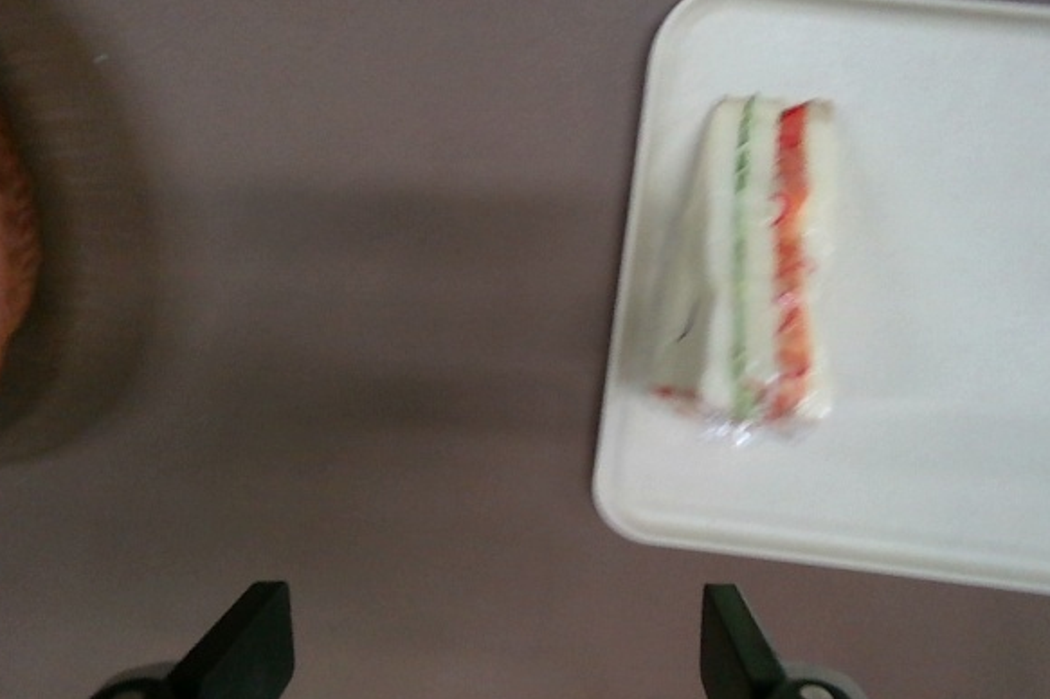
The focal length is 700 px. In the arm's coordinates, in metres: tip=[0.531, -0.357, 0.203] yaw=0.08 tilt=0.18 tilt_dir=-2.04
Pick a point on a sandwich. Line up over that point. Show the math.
Sandwich: pixel (759, 262)
Going straight down, the gripper lands at: (562, 353)
Offset right in the picture ≈ 0.082 m
Offset up in the picture ≈ 0.055 m
Picture right, in the arm's axes = (cos(yaw), sin(yaw)) = (cos(0.08), sin(0.08)) = (0.997, 0.080)
Picture up, in the arm's axes = (-sin(yaw), cos(yaw)) = (-0.080, 0.997)
Move = offset right × picture right + offset up × picture up = 0.082 × (0.997, 0.080) + 0.055 × (-0.080, 0.997) = (0.077, 0.061) m
New position = tip + move = (0.531, -0.357) + (0.077, 0.061) = (0.608, -0.296) m
Distance to move = √(0.077² + 0.061²) = 0.098 m
Lined up before the move (within 0.02 m)? 0.098 ≥ 0.02, so no
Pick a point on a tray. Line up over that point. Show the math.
Tray: pixel (980, 469)
Going straight down, the gripper lands at: (562, 353)
Offset right in the picture ≈ 0.211 m
Offset up in the picture ≈ -0.059 m
Picture right, in the arm's axes = (cos(yaw), sin(yaw)) = (cos(0.08), sin(0.08)) = (0.997, 0.080)
Picture up, in the arm's axes = (-sin(yaw), cos(yaw)) = (-0.080, 0.997)
Move = offset right × picture right + offset up × picture up = 0.211 × (0.997, 0.080) + (-0.059) × (-0.080, 0.997) = (0.215, -0.042) m
New position = tip + move = (0.531, -0.357) + (0.215, -0.042) = (0.746, -0.399) m
Distance to move = √(0.215² + (-0.042)²) = 0.219 m
Lined up before the move (within 0.02 m)? 0.219 ≥ 0.02, so no
